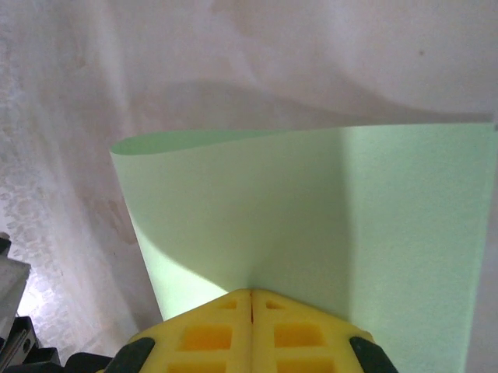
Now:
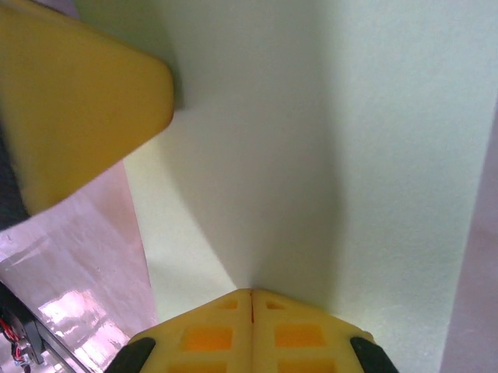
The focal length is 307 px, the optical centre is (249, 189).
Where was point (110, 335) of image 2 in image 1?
out of view
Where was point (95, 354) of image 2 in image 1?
out of view
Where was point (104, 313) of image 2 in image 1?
out of view
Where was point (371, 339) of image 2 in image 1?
on the gripper
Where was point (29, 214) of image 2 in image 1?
moved
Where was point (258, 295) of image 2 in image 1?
on the gripper
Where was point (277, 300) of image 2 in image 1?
on the gripper
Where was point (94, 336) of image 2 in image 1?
out of view
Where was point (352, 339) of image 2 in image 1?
on the gripper
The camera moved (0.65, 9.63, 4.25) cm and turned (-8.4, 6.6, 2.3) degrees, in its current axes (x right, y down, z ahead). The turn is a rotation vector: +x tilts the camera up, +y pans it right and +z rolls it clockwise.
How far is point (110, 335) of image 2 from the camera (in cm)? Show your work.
In image 1: out of view, so can't triangulate
Depth ≈ 18.2 cm
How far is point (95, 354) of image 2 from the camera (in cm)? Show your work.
In image 1: out of view, so can't triangulate
Depth ≈ 21.7 cm
